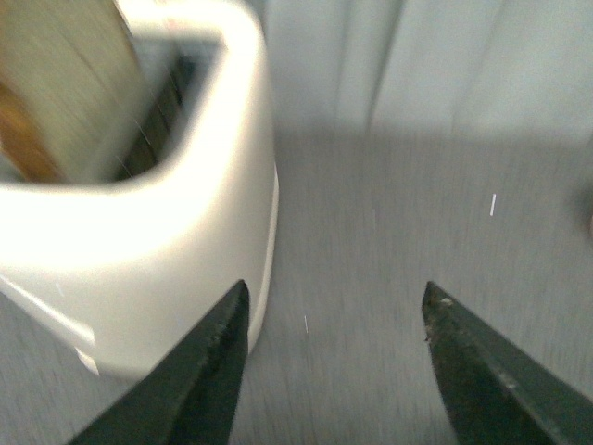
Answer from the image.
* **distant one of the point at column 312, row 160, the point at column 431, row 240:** point at column 312, row 160
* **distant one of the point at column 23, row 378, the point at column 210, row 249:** point at column 23, row 378
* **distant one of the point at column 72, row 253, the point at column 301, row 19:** point at column 301, row 19
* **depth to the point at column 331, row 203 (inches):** 14.5
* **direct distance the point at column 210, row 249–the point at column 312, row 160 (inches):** 10.6
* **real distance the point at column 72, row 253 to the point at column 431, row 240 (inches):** 11.6
